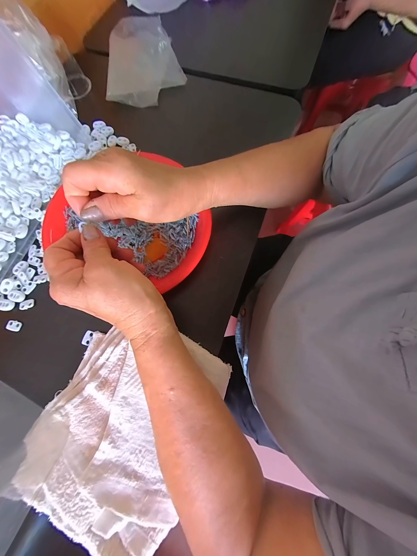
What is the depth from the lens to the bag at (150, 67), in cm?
39.8
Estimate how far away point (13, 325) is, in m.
0.269
